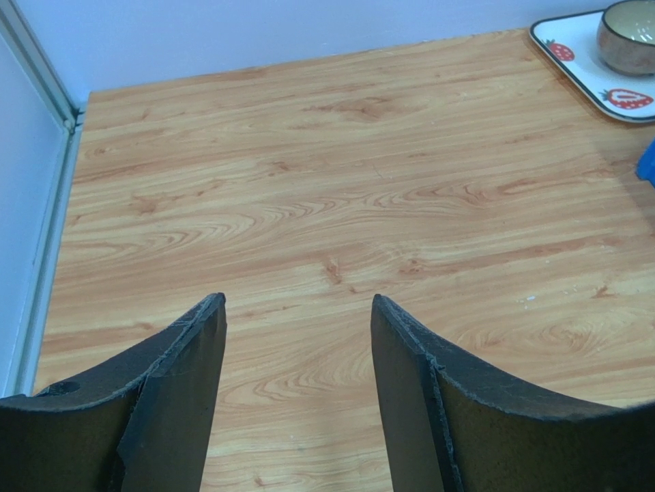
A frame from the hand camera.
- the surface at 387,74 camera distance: 0.71 m
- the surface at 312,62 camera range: 0.73 m
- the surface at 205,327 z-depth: 0.11 m
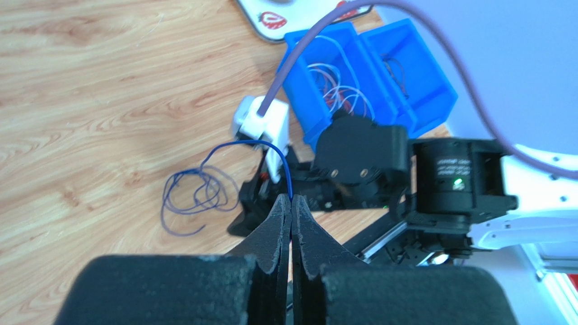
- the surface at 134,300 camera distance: 0.03 m
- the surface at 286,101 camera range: 0.60 m
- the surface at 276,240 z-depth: 0.09 m
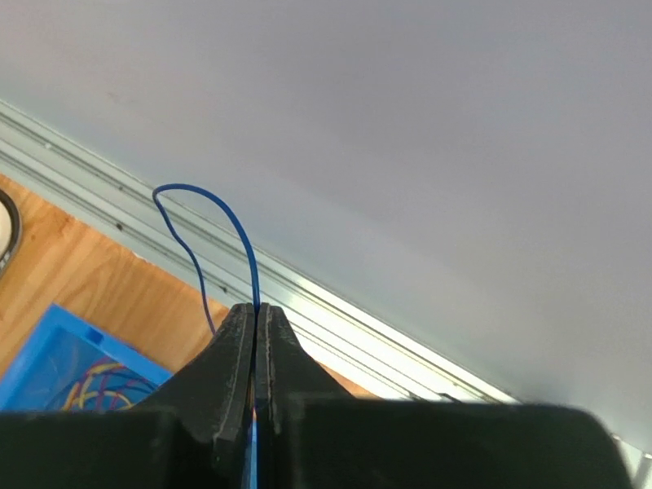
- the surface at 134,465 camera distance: 0.03 m
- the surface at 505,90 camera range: 0.19 m
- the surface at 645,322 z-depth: 0.28 m
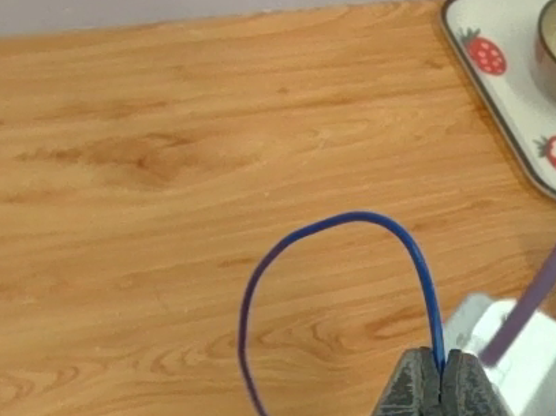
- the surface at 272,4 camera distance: 0.85 m
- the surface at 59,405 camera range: 0.62 m
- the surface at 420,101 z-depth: 0.81 m
